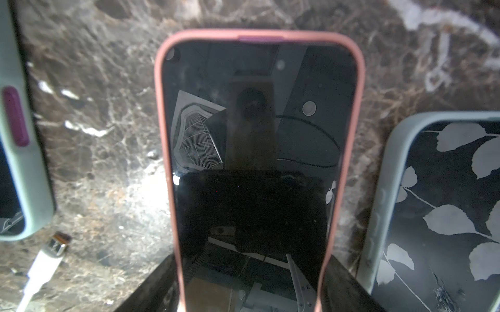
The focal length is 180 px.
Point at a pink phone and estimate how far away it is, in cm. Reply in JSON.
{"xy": [250, 146], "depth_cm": 7.0}
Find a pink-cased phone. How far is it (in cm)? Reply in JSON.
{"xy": [254, 36], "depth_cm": 6.4}
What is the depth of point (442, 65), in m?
0.071
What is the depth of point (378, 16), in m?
0.066
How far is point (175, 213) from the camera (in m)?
0.079
